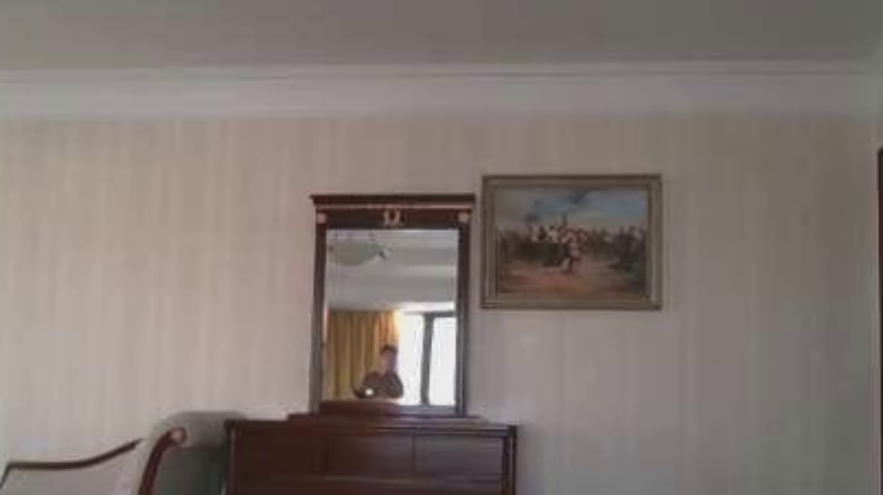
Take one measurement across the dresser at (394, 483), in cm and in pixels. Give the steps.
Actual span ≈ 112.0 cm
Endpoints: (226, 476), (513, 489)
Apparent span = sqrt((513 - 226)^2 + (489 - 476)^2) = 287 px
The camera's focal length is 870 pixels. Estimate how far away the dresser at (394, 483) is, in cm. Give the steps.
Distance = focal length * actual span / apparent span = 870 * 112.0 / 287 = 339.5 cm
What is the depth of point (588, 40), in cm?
357.0
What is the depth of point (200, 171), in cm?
395.2
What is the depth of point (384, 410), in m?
3.78
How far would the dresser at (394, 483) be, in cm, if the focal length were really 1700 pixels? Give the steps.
Distance = focal length * actual span / apparent span = 1700 * 112.0 / 287 = 663.4 cm
